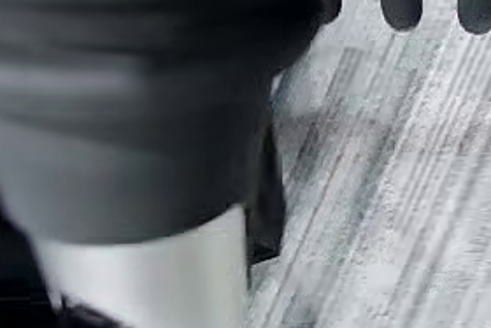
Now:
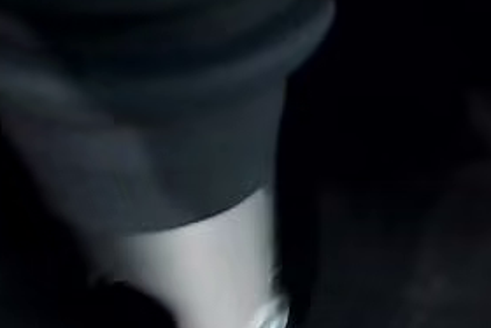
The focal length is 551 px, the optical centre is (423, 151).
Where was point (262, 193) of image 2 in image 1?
on the gripper
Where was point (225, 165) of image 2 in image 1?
on the gripper
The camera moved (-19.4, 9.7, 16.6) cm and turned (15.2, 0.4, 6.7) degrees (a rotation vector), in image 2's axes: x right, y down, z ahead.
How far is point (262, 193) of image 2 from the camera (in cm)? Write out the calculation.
In image 1: it moves with the camera, so can't triangulate
Estimated depth ≈ 8.2 cm
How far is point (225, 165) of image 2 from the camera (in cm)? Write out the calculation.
In image 1: it moves with the camera, so can't triangulate
Estimated depth ≈ 7.1 cm
